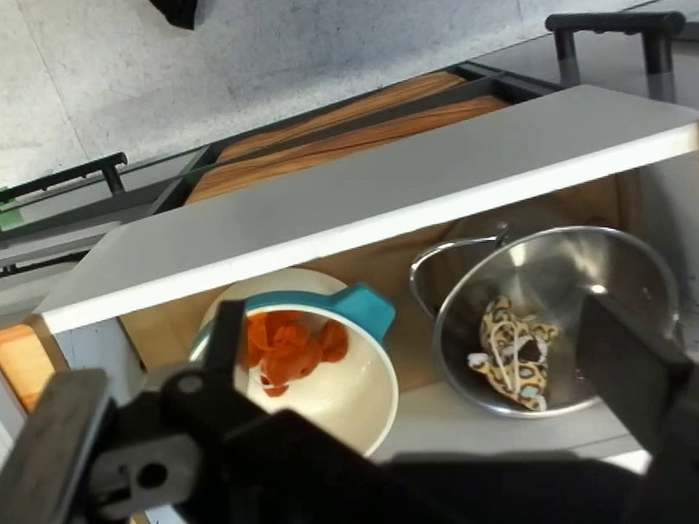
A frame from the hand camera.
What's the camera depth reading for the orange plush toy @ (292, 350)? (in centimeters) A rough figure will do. 37
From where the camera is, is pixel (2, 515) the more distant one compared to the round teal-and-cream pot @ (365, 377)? Nope.
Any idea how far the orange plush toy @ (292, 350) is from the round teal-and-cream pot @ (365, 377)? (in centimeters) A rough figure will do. 5
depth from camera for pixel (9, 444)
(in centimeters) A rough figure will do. 30
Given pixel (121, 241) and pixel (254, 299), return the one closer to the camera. pixel (254, 299)
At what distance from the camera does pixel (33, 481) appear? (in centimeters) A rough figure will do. 9
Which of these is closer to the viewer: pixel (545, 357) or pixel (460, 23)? pixel (545, 357)
